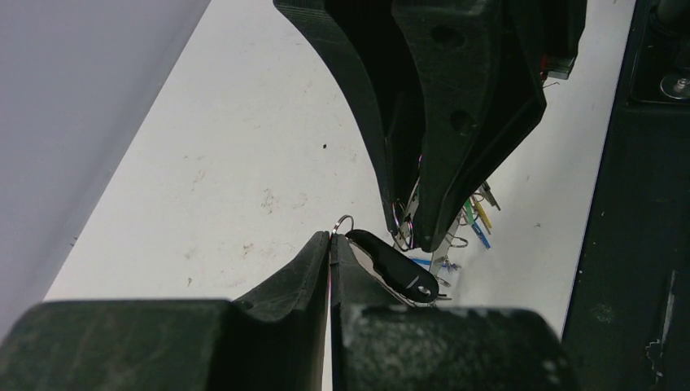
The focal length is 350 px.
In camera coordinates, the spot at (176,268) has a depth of 489 mm.
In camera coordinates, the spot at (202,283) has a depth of 461 mm.
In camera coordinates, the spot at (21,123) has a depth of 535 mm.
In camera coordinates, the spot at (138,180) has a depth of 594 mm.
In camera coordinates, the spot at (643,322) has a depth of 277 mm.
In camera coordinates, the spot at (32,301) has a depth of 596 mm.
